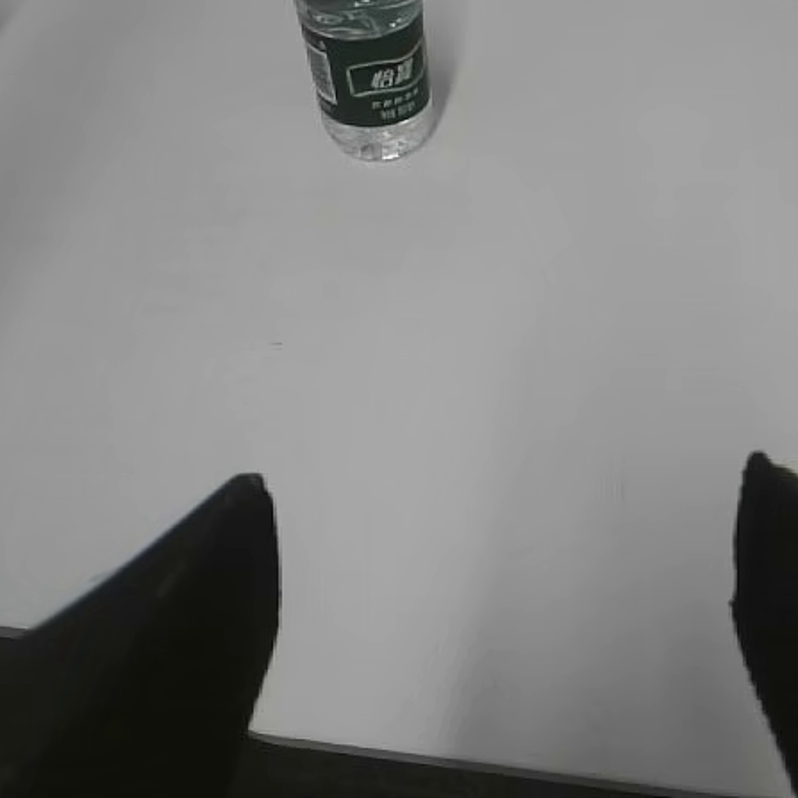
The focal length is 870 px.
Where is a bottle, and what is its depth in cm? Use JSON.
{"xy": [363, 47], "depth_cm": 41.7}
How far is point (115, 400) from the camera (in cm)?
38.8
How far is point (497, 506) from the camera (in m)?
0.362
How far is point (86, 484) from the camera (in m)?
0.365
